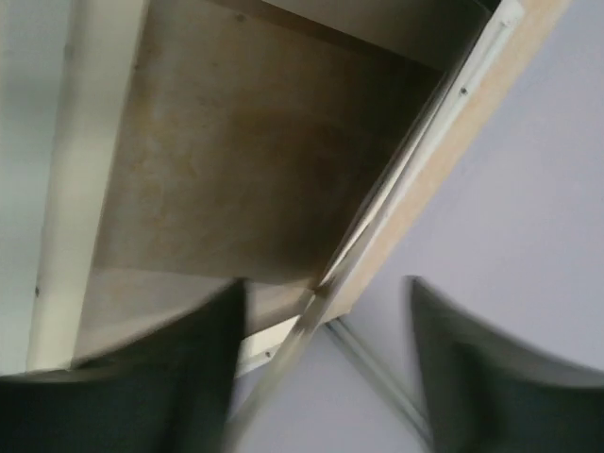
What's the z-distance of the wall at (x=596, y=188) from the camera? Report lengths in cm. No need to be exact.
45 cm.
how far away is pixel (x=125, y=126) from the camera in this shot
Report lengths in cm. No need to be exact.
The camera is 20 cm from pixel (x=125, y=126).
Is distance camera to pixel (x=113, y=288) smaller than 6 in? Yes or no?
No
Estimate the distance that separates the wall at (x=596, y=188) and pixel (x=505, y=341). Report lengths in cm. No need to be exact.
I get 47 cm.
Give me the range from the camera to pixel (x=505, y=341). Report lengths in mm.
I'd say 86 mm.
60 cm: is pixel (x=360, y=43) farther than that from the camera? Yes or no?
No
